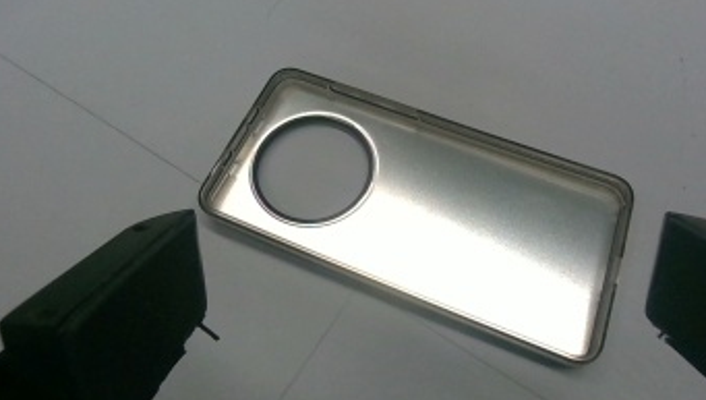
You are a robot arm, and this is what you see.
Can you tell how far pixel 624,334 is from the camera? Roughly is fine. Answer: Its depth is about 16 centimeters.
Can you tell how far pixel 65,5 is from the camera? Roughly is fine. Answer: Its depth is about 27 centimeters.
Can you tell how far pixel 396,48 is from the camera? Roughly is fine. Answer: Its depth is about 23 centimeters.
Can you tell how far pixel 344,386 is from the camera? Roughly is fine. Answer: Its depth is about 17 centimeters.
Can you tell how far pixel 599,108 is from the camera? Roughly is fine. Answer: Its depth is about 20 centimeters.
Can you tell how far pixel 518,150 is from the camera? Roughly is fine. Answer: Its depth is about 20 centimeters.
